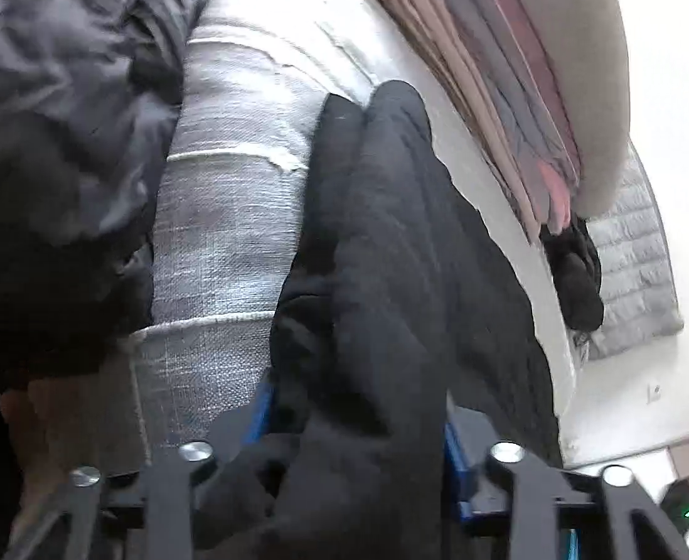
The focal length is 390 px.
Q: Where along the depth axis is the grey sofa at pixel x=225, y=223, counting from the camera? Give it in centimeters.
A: 14.2 cm.
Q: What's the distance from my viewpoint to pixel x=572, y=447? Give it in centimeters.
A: 184.6 cm.
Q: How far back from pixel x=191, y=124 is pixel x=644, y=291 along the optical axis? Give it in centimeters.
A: 144.1 cm.
